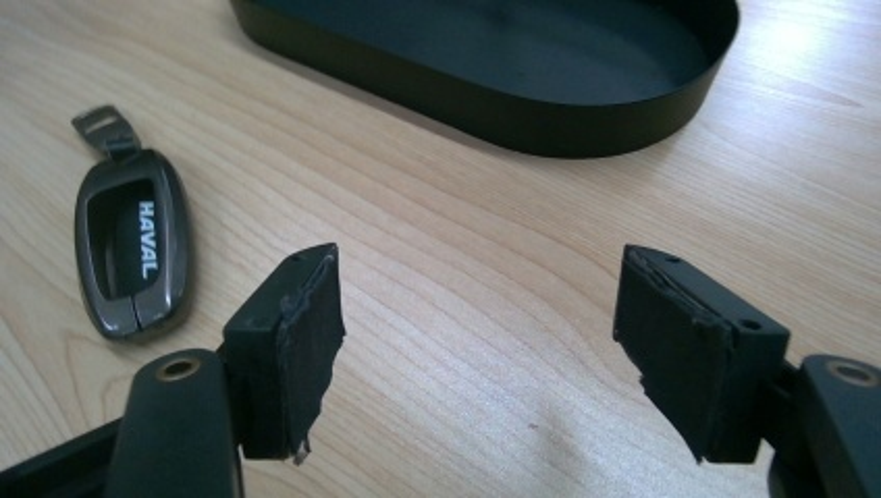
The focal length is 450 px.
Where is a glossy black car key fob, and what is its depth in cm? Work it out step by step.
Position in the image: (134, 220)
Edge pixels: (75, 222), (187, 220)
Apparent size = sqrt((187 - 75)^2 + (222 - 220)^2) = 112 px
Physical size ≈ 4.1 cm
Depth = focal length * physical size / apparent size = 450 * 4.1 / 112 = 16.5 cm
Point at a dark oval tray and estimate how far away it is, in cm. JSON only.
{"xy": [568, 77], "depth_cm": 23.0}
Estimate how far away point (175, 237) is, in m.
0.17
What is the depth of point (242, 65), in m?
0.25
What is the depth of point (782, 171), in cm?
19.2
